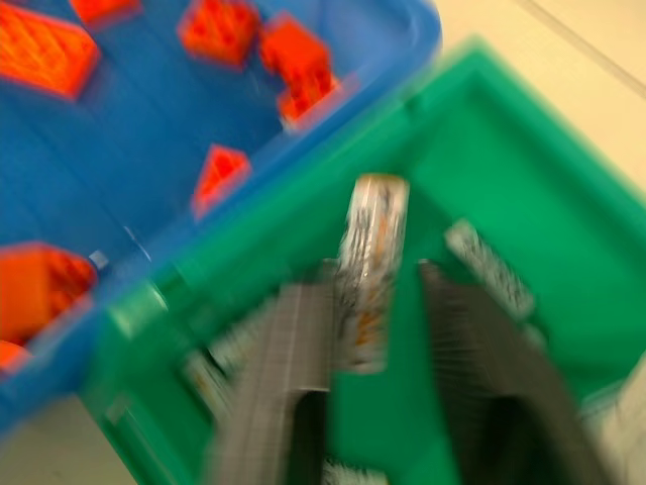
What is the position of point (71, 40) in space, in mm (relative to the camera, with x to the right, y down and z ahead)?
(-135, -111, 216)

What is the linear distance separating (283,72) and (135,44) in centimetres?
8.9

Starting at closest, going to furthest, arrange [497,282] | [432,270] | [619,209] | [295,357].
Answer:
[295,357] → [432,270] → [619,209] → [497,282]

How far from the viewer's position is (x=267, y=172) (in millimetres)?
131

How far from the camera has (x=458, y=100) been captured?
133 millimetres

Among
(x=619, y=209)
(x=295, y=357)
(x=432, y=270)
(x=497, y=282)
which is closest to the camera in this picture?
(x=295, y=357)

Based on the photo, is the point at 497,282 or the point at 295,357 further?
the point at 497,282

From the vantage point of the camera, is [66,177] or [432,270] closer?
[432,270]

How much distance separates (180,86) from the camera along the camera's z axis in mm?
219

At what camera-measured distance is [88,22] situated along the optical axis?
0.728 feet

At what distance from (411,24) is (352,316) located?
0.126m

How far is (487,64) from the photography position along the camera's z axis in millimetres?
127

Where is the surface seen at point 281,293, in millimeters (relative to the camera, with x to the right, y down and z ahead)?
(-7, 10, 75)

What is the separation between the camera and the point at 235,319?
155mm

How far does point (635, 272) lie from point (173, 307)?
14.5 cm

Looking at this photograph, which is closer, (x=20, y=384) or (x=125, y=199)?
(x=20, y=384)

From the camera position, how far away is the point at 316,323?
67mm

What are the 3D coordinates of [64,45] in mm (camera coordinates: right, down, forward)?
(-138, -107, 214)

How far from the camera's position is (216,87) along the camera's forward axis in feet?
0.719

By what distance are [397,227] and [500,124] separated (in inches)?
2.31

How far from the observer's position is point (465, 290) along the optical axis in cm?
7.7

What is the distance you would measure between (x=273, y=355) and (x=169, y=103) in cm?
19.6

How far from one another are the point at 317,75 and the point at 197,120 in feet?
0.227
